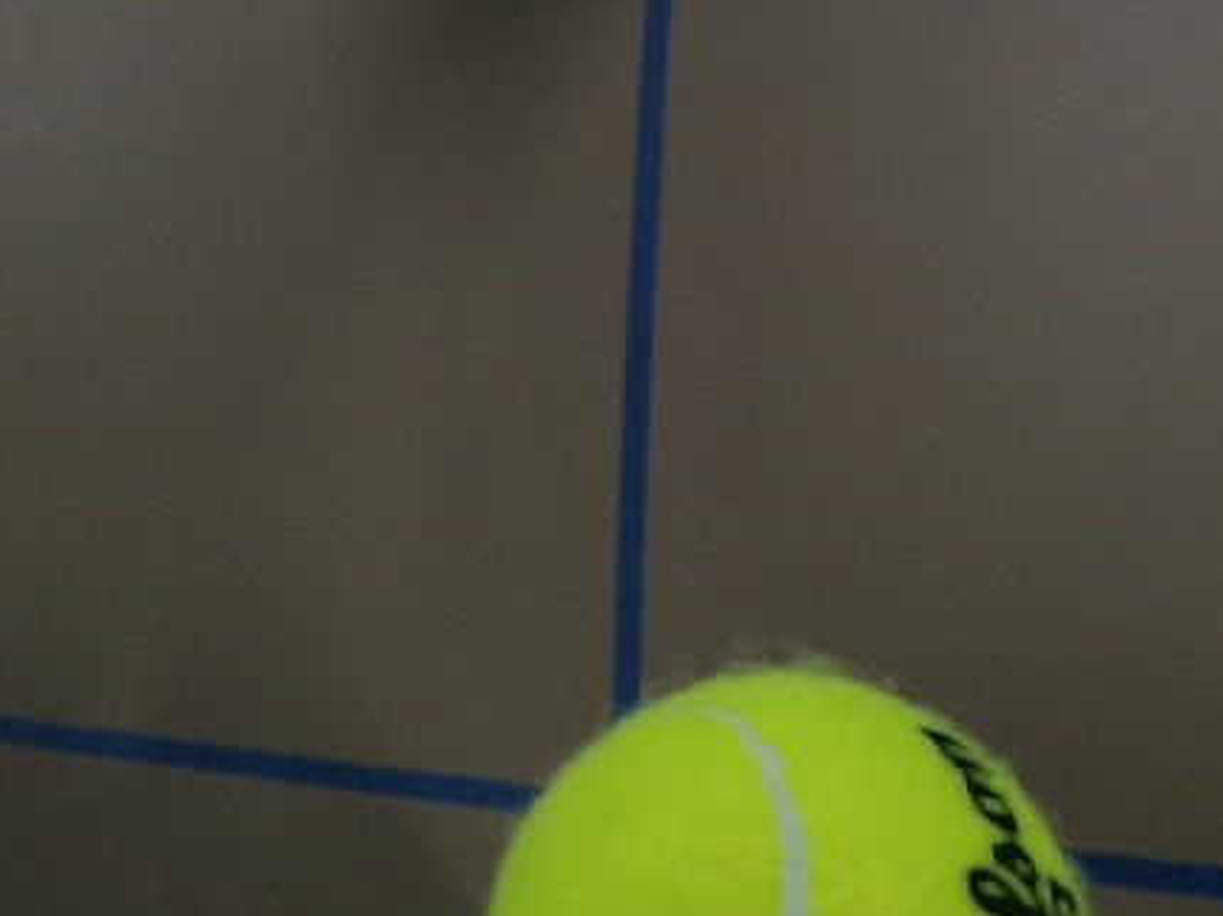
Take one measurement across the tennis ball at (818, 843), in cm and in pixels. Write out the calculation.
Physical size ≈ 6.7 cm
Opposite edges: (513, 843), (1056, 843)
Size in the image = 1056 − 513 = 543 px
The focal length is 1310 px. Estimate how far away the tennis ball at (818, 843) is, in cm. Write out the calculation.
Distance = focal length × physical size ÷ size in the image = 1310 × 6.7 ÷ 543 = 16.2 cm
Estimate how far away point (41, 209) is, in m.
0.54
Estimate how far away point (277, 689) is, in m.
0.49
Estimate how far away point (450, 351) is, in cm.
49.0
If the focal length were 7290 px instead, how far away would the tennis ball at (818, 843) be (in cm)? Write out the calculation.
Distance = focal length × physical size ÷ size in the image = 7290 × 6.7 ÷ 543 = 90.0 cm
